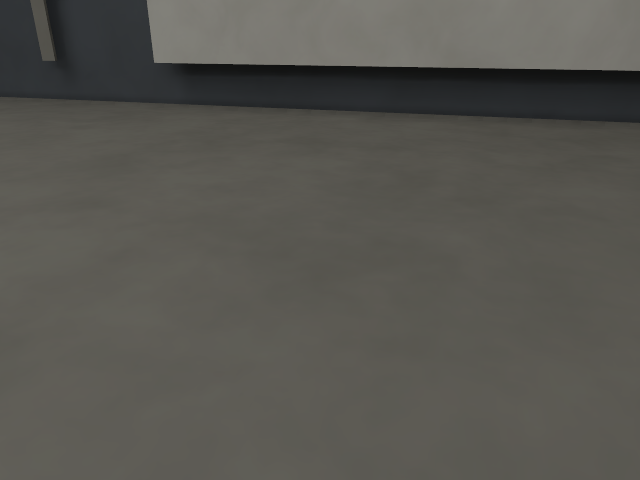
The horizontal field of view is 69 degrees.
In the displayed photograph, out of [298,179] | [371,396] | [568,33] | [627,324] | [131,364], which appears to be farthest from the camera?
[568,33]

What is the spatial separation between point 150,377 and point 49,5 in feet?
8.786

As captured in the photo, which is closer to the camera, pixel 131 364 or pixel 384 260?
pixel 131 364

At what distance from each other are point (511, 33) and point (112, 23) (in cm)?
187.2

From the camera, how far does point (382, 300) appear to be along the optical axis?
1.754 feet

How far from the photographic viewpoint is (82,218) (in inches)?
30.87

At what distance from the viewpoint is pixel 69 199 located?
881 mm

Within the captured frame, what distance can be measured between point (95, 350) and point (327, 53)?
1800 millimetres

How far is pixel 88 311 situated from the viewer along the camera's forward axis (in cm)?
50.8

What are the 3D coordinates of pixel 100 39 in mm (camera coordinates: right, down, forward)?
(-1119, -1022, 2375)

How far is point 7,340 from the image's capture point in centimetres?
45.7

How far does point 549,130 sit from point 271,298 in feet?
4.967

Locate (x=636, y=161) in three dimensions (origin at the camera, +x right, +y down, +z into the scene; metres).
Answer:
(0.826, -0.205, 1.216)

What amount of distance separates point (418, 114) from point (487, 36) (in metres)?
0.410

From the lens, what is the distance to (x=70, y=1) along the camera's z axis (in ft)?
7.691

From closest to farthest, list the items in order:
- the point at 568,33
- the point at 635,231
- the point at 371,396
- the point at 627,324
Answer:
the point at 371,396 → the point at 627,324 → the point at 635,231 → the point at 568,33

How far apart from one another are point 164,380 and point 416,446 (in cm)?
21.7

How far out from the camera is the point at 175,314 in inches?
19.83

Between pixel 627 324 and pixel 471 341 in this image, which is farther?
pixel 627 324

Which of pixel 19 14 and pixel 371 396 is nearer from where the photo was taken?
pixel 371 396

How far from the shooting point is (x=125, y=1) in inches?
89.23

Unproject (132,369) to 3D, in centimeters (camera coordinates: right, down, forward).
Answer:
(-16.8, 11.6, 41.7)

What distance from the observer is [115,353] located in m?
0.439
